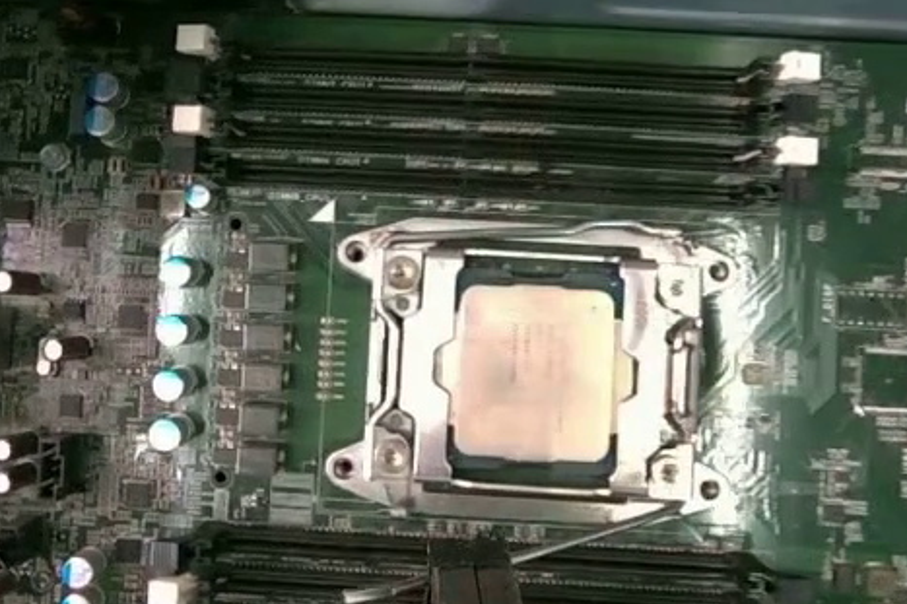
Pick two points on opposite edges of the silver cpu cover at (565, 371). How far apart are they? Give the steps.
True size ≈ 8.2 cm
Opposite edges: (369, 361), (697, 379)
Size in the image = √((697 − 369)² + (379 − 361)²) = 328 px
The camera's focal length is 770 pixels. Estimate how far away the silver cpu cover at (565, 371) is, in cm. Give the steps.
Depth = focal length × true size ÷ size in the image = 770 × 8.2 ÷ 328 = 19.2 cm
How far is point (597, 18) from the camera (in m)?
0.199
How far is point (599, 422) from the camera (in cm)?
19.0
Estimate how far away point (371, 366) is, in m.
0.195
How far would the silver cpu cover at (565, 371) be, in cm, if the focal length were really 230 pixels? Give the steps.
Depth = focal length × true size ÷ size in the image = 230 × 8.2 ÷ 328 = 5.7 cm
